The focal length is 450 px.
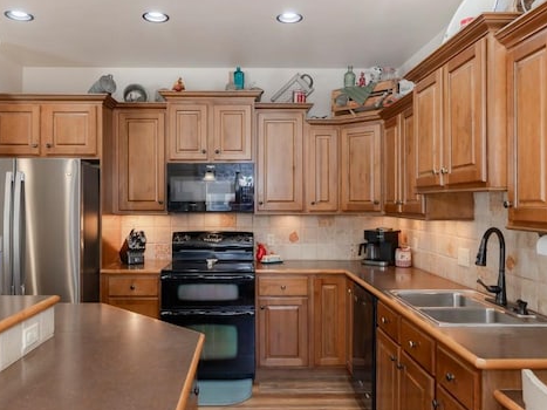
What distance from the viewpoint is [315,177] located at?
3954 millimetres

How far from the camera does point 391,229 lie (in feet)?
13.4

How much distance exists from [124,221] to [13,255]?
1.07m

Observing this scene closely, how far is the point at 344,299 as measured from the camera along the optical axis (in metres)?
3.65

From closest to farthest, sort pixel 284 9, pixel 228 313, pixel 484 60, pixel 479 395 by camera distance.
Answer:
pixel 479 395
pixel 484 60
pixel 284 9
pixel 228 313

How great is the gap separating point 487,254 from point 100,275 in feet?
9.30

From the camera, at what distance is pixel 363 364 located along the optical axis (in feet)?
10.2

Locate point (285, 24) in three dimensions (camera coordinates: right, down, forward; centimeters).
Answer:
(8, -126, 309)

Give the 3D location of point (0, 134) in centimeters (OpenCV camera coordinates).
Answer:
(-220, -57, 356)

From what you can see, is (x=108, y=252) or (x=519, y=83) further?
(x=108, y=252)

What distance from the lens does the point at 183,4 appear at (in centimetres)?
278

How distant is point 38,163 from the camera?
10.7 ft

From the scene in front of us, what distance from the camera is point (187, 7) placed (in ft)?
9.30

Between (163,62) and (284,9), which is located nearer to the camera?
(284,9)

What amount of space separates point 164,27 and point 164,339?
2.30 metres

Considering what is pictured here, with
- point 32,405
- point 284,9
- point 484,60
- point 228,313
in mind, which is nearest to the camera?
point 32,405

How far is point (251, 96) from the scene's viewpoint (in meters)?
3.80

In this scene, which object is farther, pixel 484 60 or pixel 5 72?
pixel 5 72

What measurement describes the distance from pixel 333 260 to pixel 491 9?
2570 mm

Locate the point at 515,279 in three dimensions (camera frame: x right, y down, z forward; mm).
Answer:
(1265, 387, 2339)

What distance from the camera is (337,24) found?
3.10 meters

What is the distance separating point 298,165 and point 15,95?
2374 millimetres

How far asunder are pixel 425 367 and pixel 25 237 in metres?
2.81
